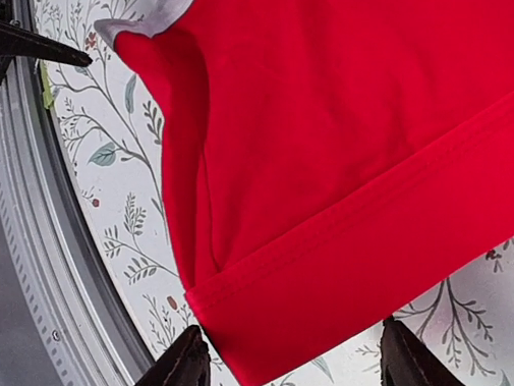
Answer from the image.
Is the red cloth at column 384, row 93 located on the left relative to the gripper in this image?

No

How far forward of the tool tip is the red cloth, along the tool axis, in millimeters? Just the number.

58

